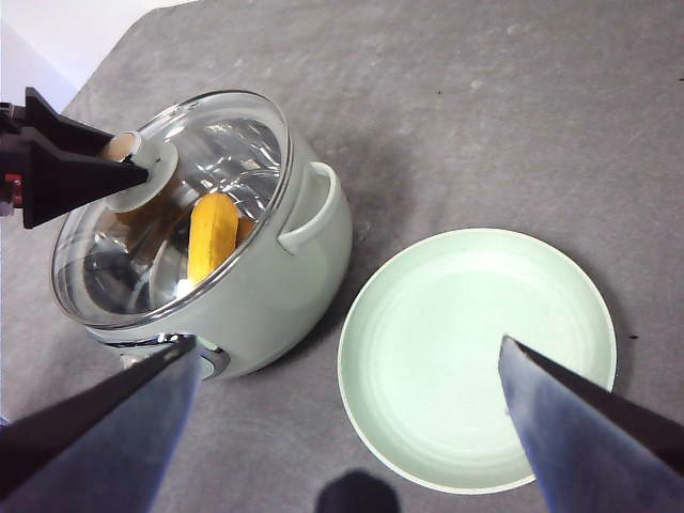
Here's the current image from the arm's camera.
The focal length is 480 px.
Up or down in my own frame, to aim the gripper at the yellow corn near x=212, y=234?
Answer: Down
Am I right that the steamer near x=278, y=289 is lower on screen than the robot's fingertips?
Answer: No
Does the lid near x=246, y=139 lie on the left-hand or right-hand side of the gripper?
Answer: Left
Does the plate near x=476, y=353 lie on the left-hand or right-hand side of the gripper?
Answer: Right
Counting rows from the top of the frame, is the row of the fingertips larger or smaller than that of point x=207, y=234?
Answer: Larger
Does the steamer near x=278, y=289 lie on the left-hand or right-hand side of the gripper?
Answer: Left
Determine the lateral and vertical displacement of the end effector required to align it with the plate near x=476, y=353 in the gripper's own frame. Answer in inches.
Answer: Right: 3.7 inches and down: 5.0 inches
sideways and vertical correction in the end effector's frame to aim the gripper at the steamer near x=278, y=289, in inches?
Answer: Left: 2.2 inches and down: 3.2 inches
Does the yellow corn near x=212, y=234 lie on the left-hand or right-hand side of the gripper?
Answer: Left
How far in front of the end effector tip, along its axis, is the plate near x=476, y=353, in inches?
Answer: 8.2 inches
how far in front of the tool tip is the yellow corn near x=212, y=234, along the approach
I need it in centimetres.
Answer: 30.7 centimetres
